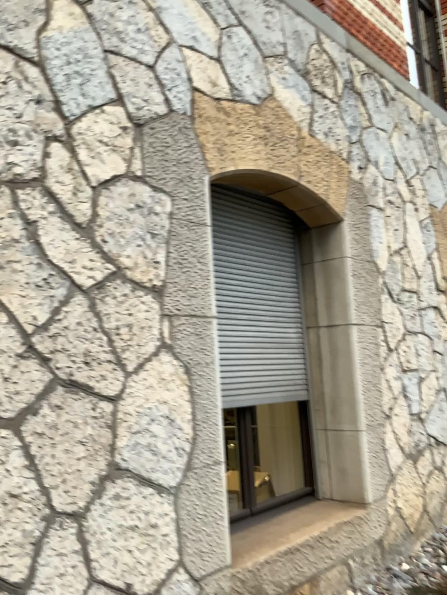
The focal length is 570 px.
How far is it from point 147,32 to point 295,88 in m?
1.29

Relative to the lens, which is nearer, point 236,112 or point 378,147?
point 236,112

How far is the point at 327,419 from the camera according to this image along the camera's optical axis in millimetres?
3786

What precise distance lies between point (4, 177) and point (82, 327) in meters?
0.61

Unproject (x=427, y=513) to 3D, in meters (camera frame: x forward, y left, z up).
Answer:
(4.29, -1.50, -1.59)

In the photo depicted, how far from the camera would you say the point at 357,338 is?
12.5ft

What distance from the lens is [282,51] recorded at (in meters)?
3.53

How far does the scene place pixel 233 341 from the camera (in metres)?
3.40

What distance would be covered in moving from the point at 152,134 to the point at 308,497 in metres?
2.56

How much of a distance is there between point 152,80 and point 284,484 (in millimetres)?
2542

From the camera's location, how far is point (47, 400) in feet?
6.54

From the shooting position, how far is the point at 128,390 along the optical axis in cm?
228

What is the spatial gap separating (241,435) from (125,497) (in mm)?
1267

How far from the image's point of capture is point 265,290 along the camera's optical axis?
3675 millimetres

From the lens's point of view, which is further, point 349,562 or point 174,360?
point 349,562

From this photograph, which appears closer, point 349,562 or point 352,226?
point 349,562

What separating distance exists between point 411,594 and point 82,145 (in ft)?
6.78

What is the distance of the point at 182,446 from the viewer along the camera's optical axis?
8.05ft

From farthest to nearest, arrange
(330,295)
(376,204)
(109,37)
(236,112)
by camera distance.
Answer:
(376,204)
(330,295)
(236,112)
(109,37)

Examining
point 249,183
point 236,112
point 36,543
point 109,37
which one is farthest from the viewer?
point 249,183

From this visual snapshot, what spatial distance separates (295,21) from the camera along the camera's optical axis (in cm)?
368

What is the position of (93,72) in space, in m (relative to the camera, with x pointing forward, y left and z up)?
(2.33, 0.54, 0.93)

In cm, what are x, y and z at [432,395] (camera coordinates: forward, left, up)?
(459, -165, -77)
